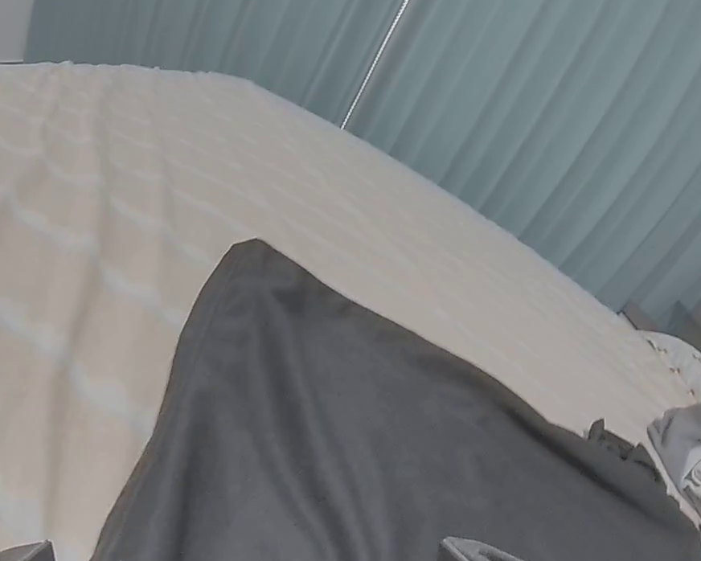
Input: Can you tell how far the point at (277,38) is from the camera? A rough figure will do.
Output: The scene depth at the point at (277,38) is 1.48 m.
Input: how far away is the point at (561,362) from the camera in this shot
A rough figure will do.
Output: The point at (561,362) lies at roughly 0.57 m from the camera.
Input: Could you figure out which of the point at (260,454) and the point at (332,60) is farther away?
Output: Of the point at (260,454) and the point at (332,60), the more remote from the camera is the point at (332,60).
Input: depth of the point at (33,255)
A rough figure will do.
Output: From where the picture was taken, the point at (33,255) is about 0.21 m away.
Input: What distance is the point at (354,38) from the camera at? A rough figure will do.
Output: The point at (354,38) appears at a camera distance of 1.44 m.
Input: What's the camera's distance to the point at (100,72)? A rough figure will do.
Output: The point at (100,72) appears at a camera distance of 0.61 m.
